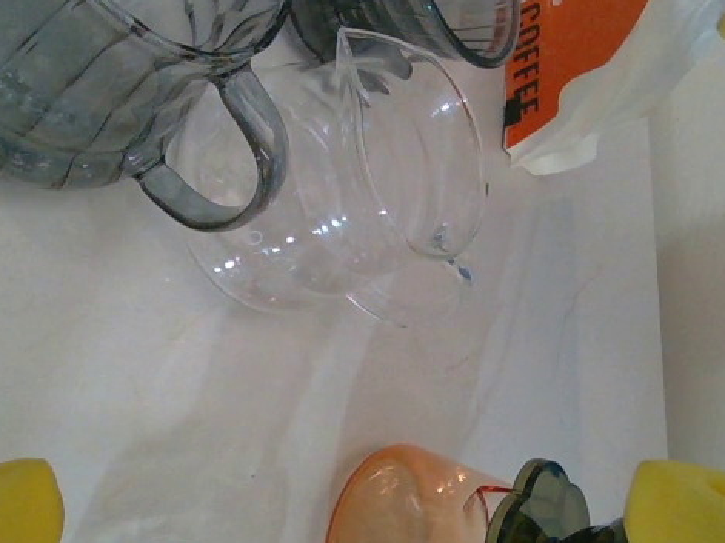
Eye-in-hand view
Prompt: Is the spot at column 170, row 265 farther from the camera than the grey dripper @ column 56, row 34? Answer yes or no.
Response: yes

Prompt: Depth estimate for the spot at column 290, row 536, please.
Response: 0.272 meters

Prompt: Which one is closer to the lens, the spot at column 139, row 429 or the spot at column 94, row 139, in this image?
Response: the spot at column 94, row 139

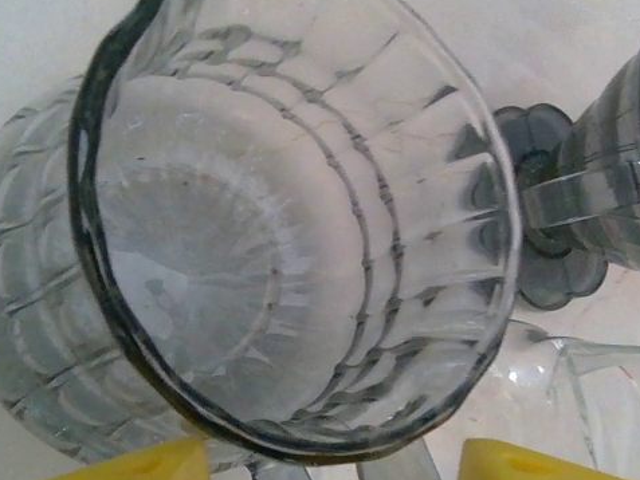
Prompt: Is the spot at column 624, row 15 farther from the camera than the spot at column 506, row 8? Answer yes or no.
Response: yes

Prompt: Depth estimate for the spot at column 281, row 252, please.
Response: 0.165 meters

Prompt: Which one is closer to the lens, the spot at column 588, row 339 or the spot at column 613, row 54, in this image?
Response: the spot at column 588, row 339

